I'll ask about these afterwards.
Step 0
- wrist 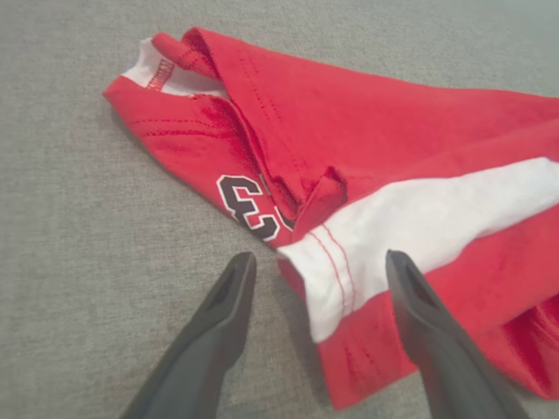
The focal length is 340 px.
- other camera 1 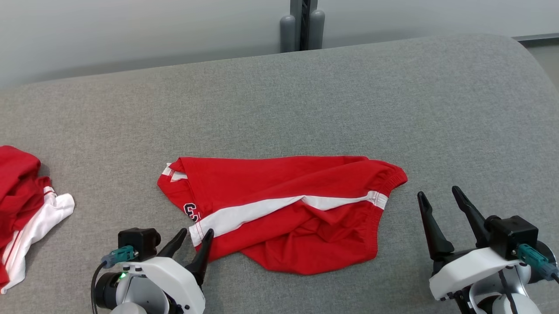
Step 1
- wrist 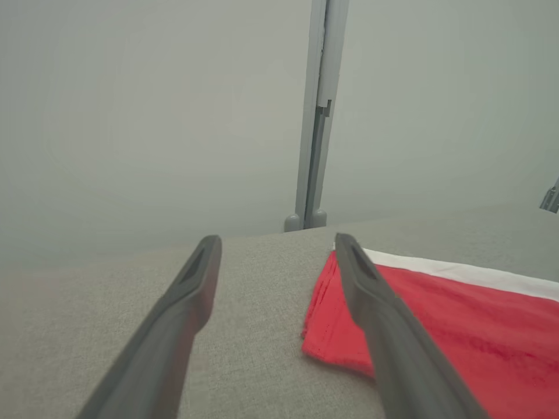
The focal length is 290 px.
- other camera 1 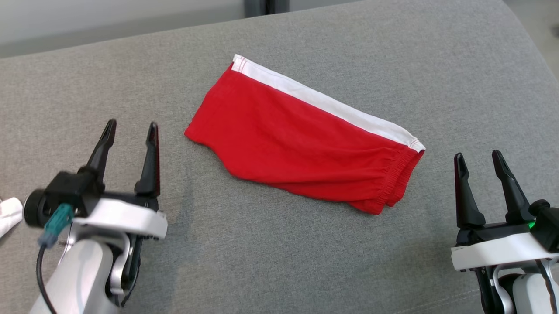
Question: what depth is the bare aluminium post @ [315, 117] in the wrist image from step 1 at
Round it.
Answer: Estimated at 0.63 meters.

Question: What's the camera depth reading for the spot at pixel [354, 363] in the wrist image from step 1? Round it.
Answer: I'd estimate 0.19 meters.

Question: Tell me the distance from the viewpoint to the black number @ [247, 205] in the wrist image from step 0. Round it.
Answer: 0.14 meters, roughly.

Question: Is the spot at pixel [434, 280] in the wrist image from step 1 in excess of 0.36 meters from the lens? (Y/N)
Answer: N

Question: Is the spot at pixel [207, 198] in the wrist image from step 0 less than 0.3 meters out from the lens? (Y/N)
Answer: Y

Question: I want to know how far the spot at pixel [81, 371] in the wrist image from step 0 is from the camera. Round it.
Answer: 0.11 meters.

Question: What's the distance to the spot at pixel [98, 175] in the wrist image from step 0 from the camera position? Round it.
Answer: Estimated at 0.14 meters.

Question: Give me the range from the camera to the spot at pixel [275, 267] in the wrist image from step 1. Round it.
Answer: I'd estimate 0.31 meters.

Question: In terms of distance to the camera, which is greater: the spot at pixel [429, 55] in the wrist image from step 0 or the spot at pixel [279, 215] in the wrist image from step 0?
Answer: The spot at pixel [429, 55] in the wrist image from step 0 is the more distant one.

